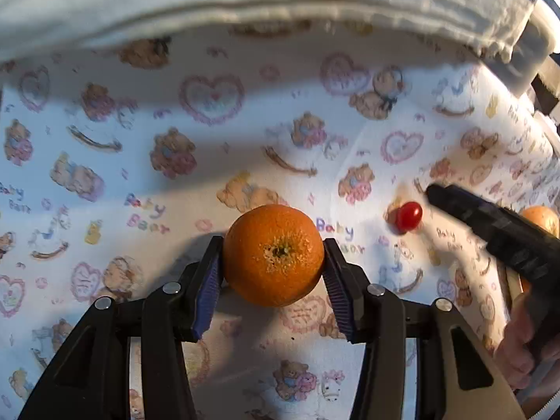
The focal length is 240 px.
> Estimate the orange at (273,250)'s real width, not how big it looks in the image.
~0.046 metres
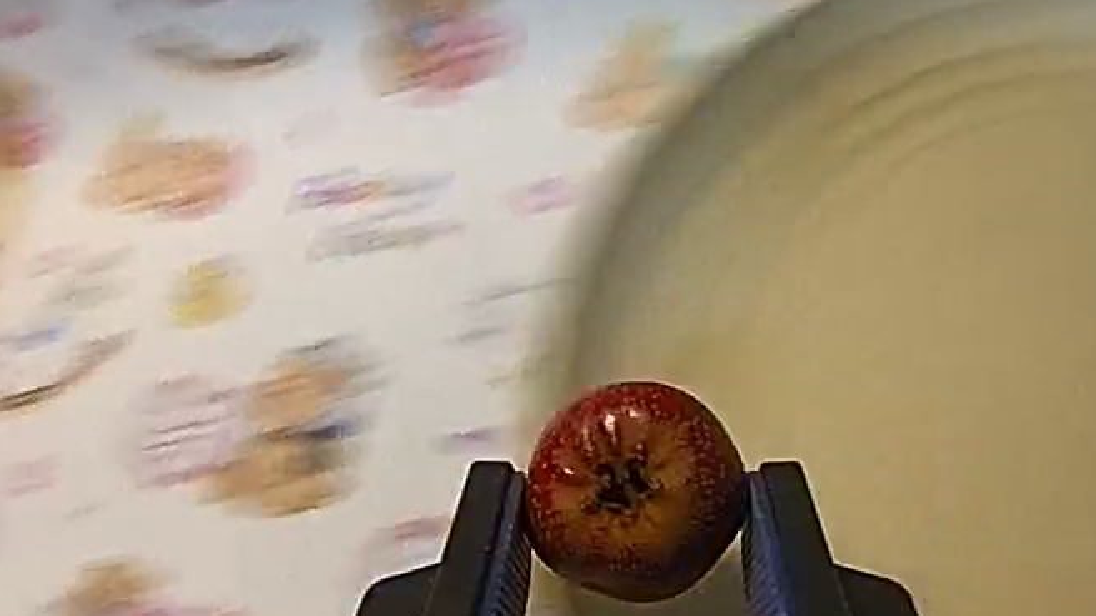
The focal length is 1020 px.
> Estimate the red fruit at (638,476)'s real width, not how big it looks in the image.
~0.025 metres
